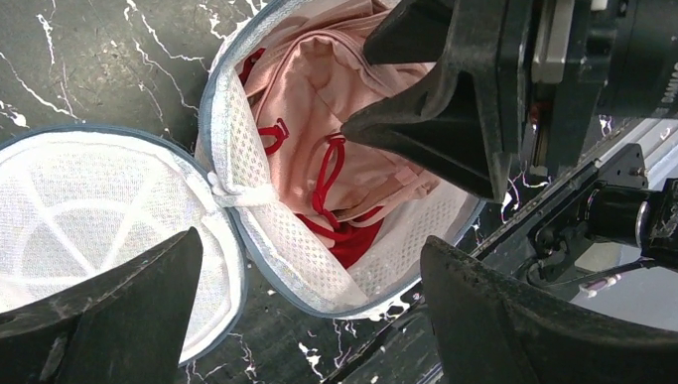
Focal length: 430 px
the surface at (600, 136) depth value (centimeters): 49.9
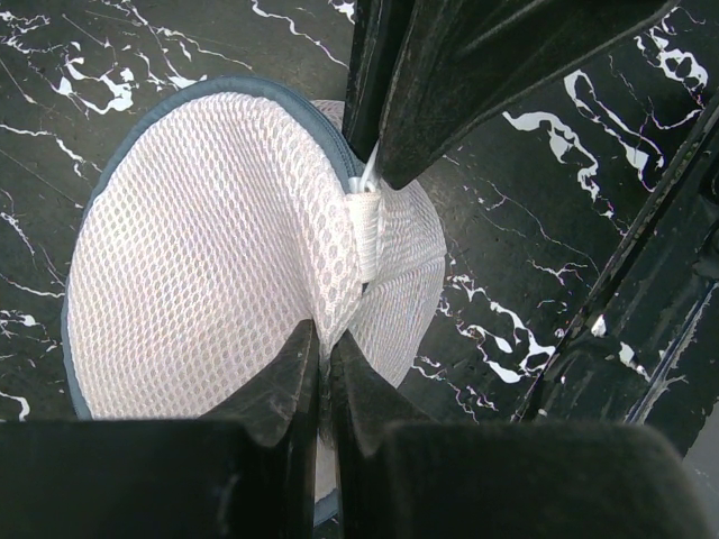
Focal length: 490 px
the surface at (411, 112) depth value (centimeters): 11.7
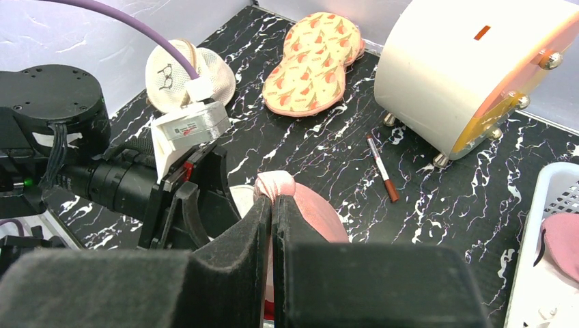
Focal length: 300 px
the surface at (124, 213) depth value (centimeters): 26.2
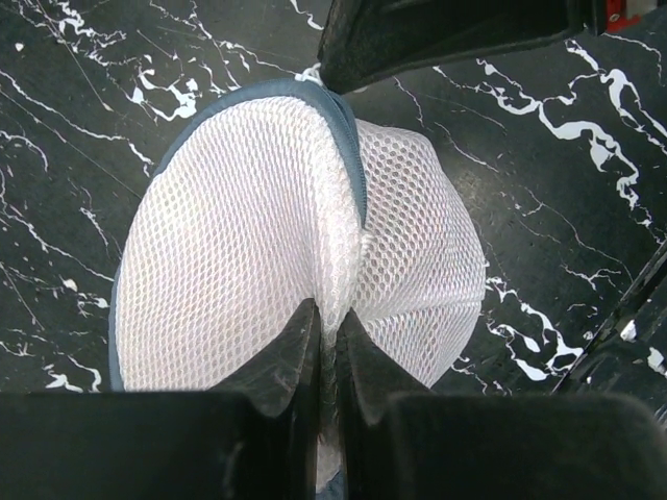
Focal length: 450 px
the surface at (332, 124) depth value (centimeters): 14.8
